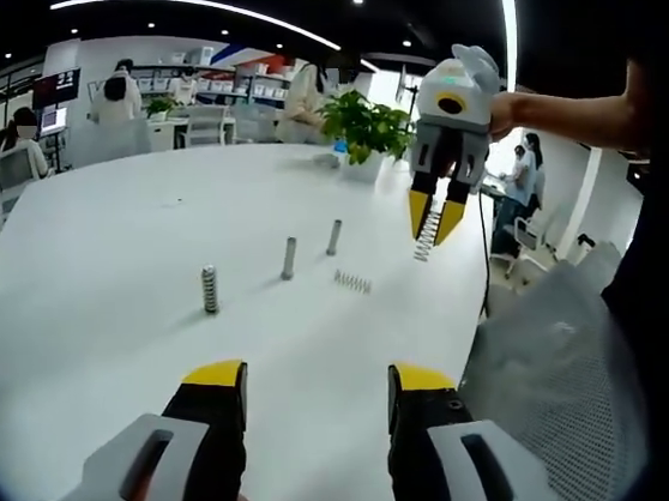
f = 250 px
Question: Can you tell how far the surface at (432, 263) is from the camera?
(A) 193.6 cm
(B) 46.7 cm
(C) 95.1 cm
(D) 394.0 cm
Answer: (B)

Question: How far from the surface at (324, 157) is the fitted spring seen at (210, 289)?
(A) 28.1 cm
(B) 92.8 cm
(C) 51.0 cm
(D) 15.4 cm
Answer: (B)

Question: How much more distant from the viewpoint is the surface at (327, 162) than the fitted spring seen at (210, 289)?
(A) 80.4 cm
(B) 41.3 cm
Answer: (A)

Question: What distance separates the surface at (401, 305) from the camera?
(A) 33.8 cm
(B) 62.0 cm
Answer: (A)

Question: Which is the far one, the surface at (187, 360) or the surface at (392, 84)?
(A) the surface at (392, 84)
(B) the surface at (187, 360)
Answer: (A)

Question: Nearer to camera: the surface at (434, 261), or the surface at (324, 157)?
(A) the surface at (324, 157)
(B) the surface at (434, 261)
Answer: (B)

